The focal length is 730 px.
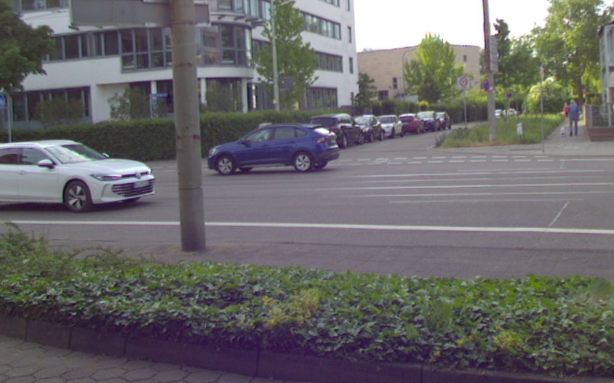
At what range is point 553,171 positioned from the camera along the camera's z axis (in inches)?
731

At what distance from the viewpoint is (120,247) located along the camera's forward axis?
10.7 meters

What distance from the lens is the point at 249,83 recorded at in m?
50.4

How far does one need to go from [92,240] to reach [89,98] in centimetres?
3276

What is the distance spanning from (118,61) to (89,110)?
3369 mm

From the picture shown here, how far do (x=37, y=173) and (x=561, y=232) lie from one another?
10.9 metres

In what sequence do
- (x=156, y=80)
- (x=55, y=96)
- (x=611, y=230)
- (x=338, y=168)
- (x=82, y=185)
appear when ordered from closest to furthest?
(x=611, y=230) → (x=82, y=185) → (x=338, y=168) → (x=156, y=80) → (x=55, y=96)

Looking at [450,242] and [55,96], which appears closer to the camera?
[450,242]

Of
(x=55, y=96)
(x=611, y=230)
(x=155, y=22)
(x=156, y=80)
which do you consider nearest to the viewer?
(x=155, y=22)

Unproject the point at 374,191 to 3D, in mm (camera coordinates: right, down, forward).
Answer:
(1519, -5, 16201)

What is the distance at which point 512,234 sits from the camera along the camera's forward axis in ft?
33.0

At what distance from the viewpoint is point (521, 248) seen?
9.12m

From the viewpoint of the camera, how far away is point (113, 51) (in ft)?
140

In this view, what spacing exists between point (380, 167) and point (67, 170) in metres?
11.0

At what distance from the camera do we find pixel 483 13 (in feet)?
97.5

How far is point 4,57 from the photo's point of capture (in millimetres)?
30532

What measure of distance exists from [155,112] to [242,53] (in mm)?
6533

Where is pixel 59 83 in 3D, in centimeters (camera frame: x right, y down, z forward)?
(-1475, -628, 4358)

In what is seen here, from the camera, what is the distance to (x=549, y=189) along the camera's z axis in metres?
14.5

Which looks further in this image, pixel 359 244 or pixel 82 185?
pixel 82 185

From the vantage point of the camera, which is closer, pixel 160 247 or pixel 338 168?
pixel 160 247

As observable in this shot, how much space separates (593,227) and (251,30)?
36.1 meters

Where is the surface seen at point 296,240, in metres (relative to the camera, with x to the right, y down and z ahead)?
(-0.14, 0.68, 10.64)
